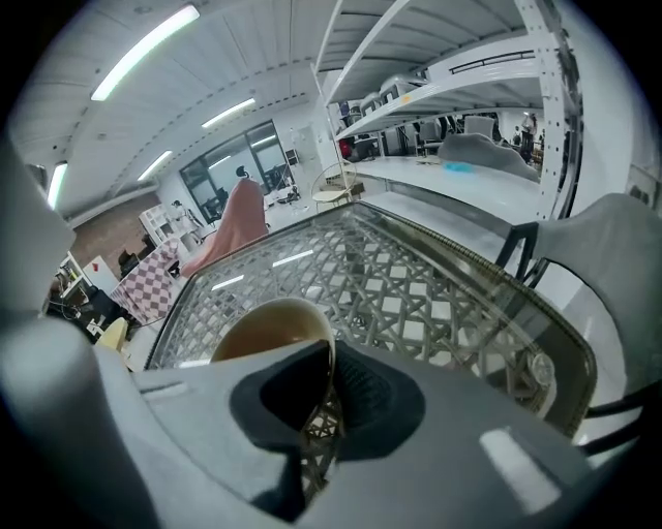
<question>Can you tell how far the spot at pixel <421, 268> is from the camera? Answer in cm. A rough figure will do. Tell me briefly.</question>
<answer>The spot at pixel <421, 268> sits 21 cm from the camera.</answer>
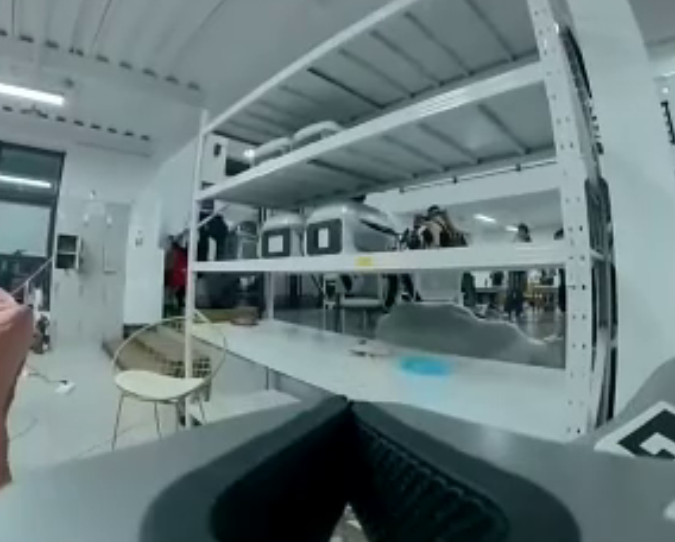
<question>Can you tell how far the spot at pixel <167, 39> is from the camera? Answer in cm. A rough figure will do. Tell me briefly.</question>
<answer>The spot at pixel <167, 39> sits 231 cm from the camera.</answer>
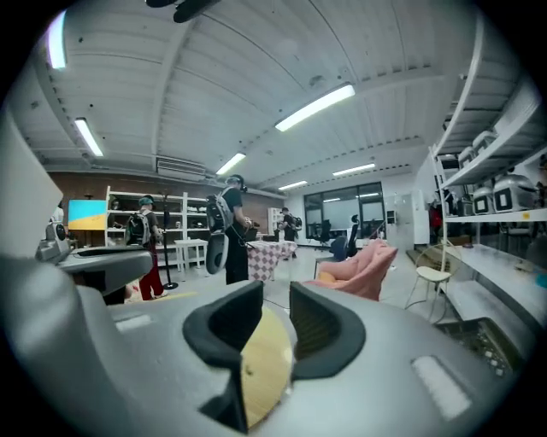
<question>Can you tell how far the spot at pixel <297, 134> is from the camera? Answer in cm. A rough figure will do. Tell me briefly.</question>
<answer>The spot at pixel <297, 134> sits 227 cm from the camera.</answer>
